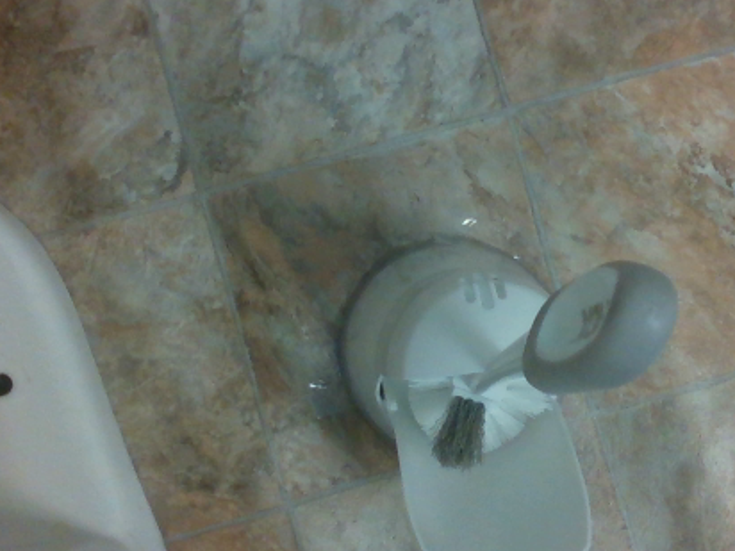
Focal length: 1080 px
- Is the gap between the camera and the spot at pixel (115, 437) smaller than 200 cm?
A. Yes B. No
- A
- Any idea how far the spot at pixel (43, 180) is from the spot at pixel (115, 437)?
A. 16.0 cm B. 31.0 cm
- A
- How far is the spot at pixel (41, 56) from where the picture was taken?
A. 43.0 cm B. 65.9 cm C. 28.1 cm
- B
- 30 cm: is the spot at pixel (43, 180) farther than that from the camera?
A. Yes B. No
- A
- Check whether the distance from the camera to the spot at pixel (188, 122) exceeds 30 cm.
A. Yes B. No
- A
